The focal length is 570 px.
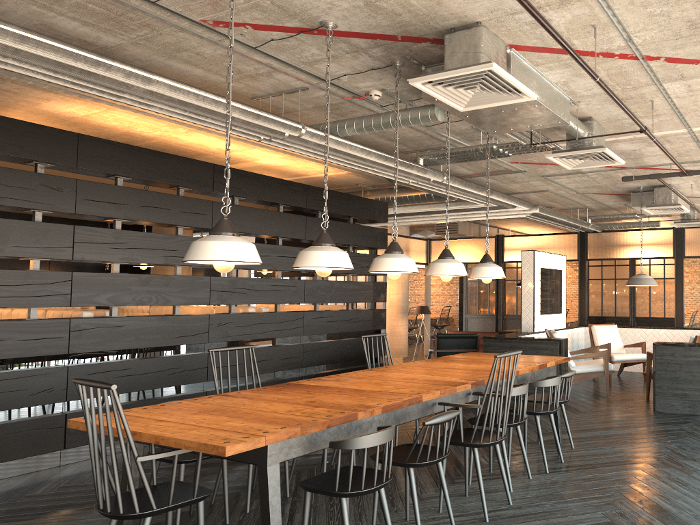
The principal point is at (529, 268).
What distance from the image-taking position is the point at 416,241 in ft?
43.0

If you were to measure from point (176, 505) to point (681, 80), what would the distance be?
13.9 feet

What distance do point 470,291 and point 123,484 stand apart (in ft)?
36.9

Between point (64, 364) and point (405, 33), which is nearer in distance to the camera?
point (405, 33)

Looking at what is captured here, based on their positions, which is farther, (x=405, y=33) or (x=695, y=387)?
(x=695, y=387)

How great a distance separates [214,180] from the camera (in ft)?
19.2

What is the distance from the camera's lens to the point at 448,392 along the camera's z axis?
369cm

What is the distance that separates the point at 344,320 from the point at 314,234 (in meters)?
1.21

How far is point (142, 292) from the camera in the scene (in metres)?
5.19

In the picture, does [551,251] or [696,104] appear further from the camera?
[551,251]

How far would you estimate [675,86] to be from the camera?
4633mm

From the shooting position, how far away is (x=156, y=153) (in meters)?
5.32

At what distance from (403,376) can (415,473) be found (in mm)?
826

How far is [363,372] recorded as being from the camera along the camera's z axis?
4.49 m

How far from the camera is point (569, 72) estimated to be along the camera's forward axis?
14.2ft

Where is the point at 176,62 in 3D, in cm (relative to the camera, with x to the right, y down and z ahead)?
(-261, -151, 417)

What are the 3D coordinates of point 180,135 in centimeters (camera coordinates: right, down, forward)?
(-374, -142, 606)

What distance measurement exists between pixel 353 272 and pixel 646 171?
4.20 metres

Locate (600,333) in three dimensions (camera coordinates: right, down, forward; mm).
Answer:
(1210, 1129, 9775)

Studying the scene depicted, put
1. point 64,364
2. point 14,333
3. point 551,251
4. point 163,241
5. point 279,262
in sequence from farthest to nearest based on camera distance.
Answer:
point 551,251, point 279,262, point 163,241, point 64,364, point 14,333

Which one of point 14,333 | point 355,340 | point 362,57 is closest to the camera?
point 362,57

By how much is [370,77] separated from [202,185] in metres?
2.50

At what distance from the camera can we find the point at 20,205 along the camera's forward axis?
14.4 feet
